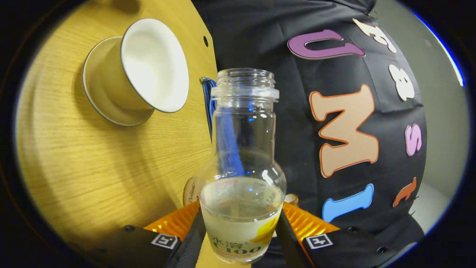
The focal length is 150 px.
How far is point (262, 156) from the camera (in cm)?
8.6
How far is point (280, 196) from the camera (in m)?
0.086
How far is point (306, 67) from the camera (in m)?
0.520
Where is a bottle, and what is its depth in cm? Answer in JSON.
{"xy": [241, 177], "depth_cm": 8.2}
